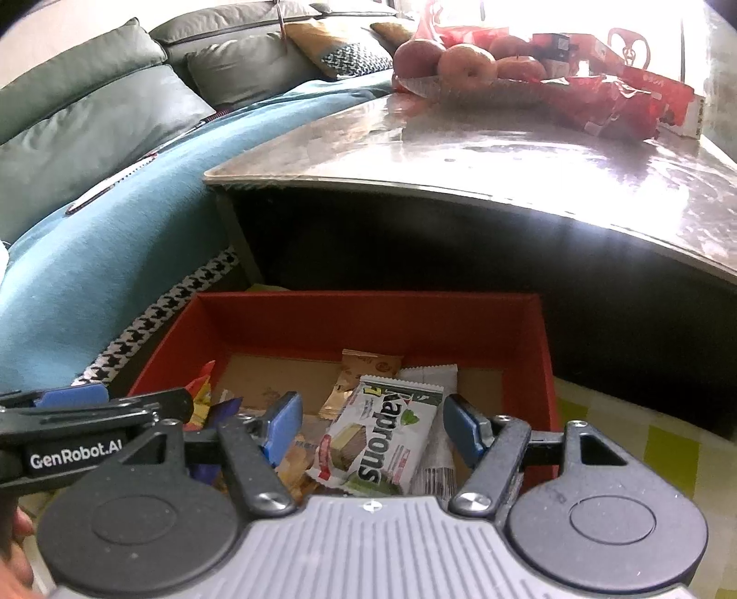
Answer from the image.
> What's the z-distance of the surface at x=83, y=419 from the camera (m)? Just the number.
0.087
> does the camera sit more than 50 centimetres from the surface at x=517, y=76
No
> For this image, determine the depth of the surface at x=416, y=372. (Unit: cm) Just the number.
25.4
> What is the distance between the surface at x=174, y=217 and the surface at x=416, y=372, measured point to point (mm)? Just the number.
268
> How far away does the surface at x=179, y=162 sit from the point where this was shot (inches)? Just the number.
13.2
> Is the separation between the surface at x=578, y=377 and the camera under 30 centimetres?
Yes
